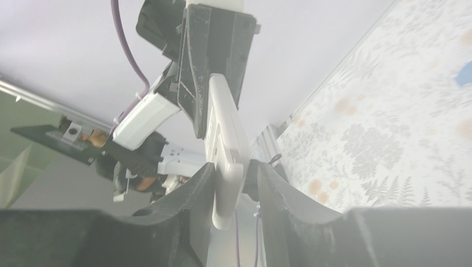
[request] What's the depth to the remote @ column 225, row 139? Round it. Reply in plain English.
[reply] Its depth is about 0.13 metres.
